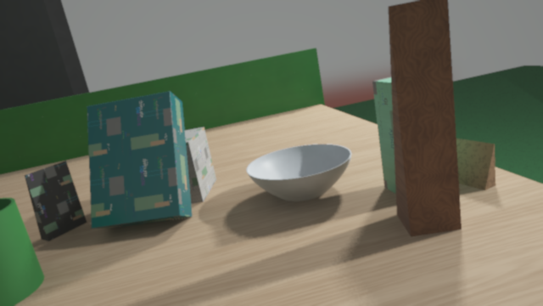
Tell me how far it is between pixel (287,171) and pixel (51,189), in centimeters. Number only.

31.6

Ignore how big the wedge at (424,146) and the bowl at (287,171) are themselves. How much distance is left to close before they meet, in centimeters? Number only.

8.0

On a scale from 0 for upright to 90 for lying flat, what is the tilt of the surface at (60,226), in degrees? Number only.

0

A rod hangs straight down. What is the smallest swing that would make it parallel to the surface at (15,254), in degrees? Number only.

0

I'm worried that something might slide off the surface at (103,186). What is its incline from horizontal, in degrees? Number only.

62

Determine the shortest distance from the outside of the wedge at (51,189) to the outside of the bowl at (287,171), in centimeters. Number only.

24.2

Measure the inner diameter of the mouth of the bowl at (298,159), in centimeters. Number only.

13.3

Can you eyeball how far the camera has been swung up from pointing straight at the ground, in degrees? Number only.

75

